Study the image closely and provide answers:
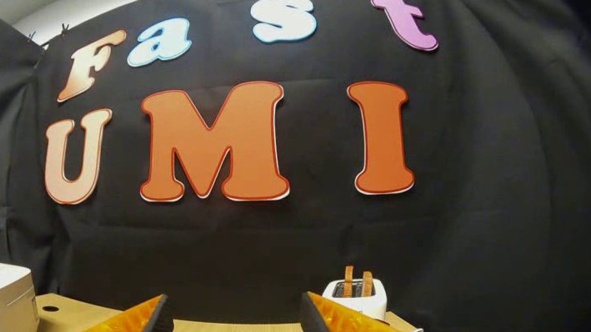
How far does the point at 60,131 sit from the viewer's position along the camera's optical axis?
1.852 feet

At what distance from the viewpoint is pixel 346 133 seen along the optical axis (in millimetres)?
619

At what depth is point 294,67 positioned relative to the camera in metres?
0.65

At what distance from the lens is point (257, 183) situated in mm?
579

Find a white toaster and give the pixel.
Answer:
(354,294)

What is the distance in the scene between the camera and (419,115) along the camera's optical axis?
25.31 inches

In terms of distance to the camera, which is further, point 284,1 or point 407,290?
point 284,1

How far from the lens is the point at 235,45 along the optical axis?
0.67 meters

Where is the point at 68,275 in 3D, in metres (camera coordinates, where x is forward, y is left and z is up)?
(0.515, 0.647, -0.370)

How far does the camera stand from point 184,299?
54.7 cm

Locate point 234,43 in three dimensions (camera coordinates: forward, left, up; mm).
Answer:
(667, 150, 392)

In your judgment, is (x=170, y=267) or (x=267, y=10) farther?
(x=267, y=10)

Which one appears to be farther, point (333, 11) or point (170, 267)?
point (333, 11)

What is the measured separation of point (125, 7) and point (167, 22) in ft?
0.99

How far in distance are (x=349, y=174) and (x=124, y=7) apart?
3.549 feet

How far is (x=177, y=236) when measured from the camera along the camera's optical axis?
55.9cm

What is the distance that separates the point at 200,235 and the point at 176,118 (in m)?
0.32

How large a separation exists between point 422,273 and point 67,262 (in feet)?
3.25
